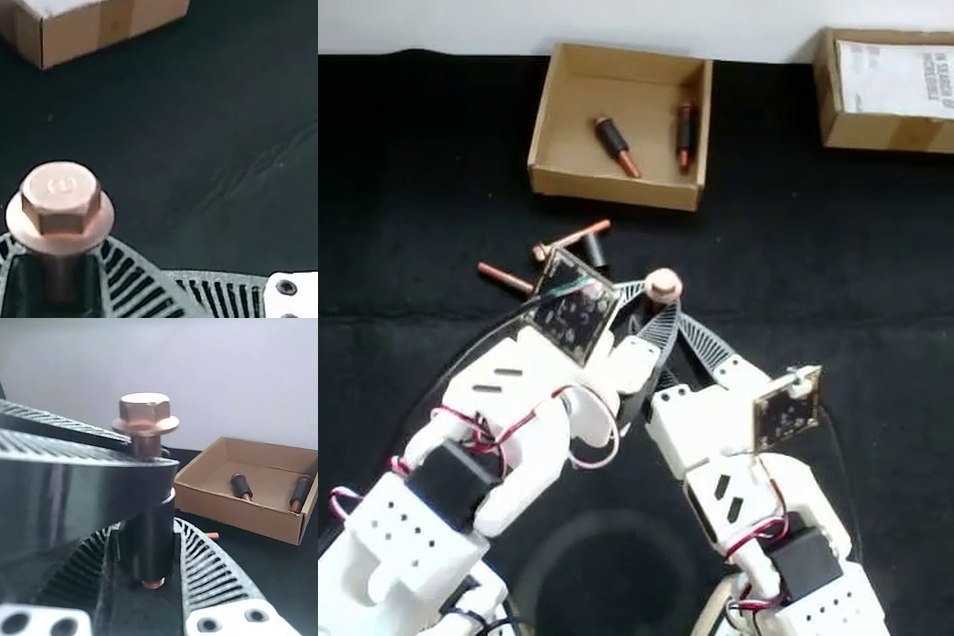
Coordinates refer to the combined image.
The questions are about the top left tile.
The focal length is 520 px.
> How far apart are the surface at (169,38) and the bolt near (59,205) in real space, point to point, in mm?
463
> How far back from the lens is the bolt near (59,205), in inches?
4.1
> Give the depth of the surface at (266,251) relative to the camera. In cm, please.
38.4
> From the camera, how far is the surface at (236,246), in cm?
38.2
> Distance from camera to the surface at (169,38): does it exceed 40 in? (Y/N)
N
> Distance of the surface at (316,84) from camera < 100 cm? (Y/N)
Y
